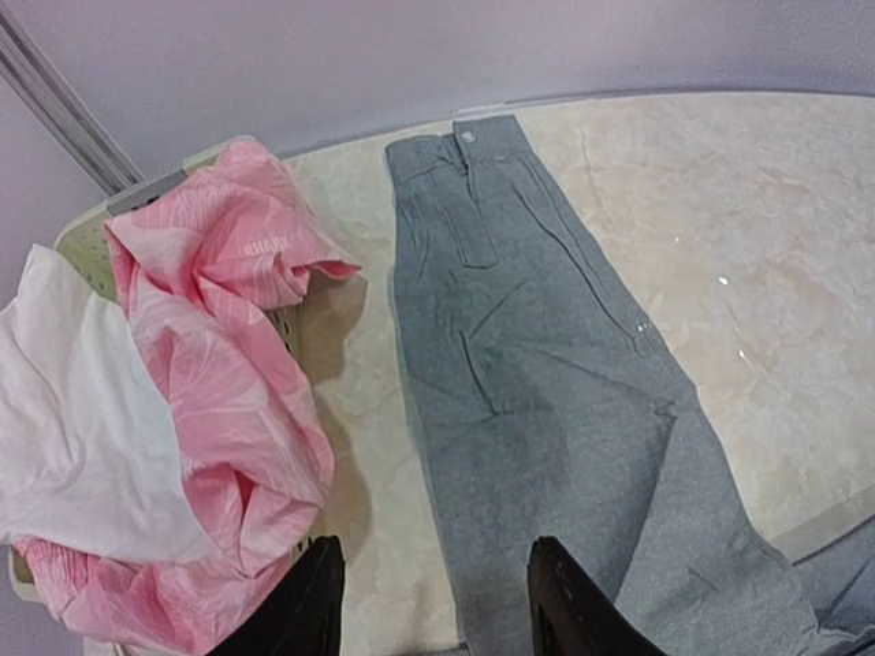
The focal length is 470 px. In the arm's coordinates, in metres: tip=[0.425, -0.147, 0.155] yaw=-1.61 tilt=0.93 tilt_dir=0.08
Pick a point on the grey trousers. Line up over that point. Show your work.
Grey trousers: pixel (566, 429)
Spot straight below the gripper: (483, 553)
Gap right in the picture ≈ 0.048 m
Gap up in the picture ≈ 0.065 m
Picture right, in the arm's axes = (cos(yaw), sin(yaw)) = (cos(-1.61), sin(-1.61)) = (-0.039, -0.999)
Picture up, in the arm's axes = (-sin(yaw), cos(yaw)) = (0.999, -0.039)
Move = gap right * picture right + gap up * picture up = 0.048 * (-0.039, -0.999) + 0.065 * (0.999, -0.039) = (0.063, -0.050) m
Target = tip + move = (0.425, -0.147) + (0.063, -0.050) = (0.488, -0.197) m
Distance to move = sqrt(0.063^2 + (-0.050)^2) = 0.080 m
Lined up before moving (within 0.02 m)? 0.080 >= 0.02, so no
